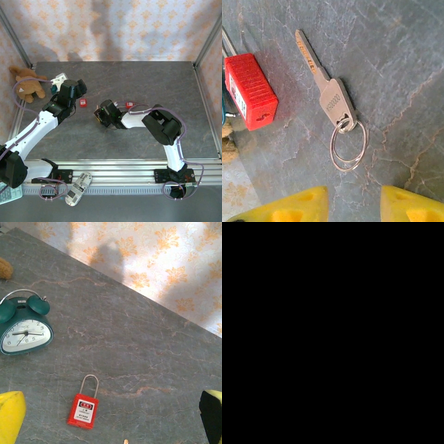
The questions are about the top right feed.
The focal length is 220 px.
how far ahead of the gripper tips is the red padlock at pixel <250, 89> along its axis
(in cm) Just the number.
7.5

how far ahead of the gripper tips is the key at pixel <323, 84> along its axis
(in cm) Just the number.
2.7

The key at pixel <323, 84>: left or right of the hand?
left

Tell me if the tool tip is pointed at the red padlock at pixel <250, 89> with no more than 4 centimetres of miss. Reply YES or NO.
NO

